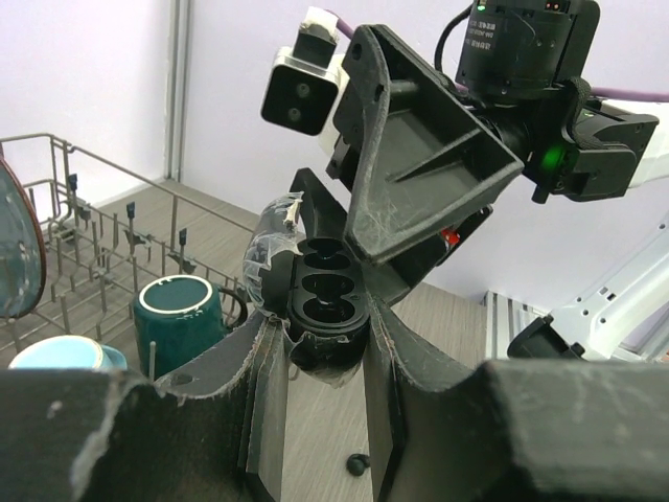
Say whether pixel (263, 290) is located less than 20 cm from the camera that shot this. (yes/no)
yes

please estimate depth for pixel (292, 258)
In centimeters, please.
That's 12.2 cm.

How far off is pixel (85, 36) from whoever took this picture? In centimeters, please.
About 61.1 cm from the camera.

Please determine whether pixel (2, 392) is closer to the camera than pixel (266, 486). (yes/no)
yes

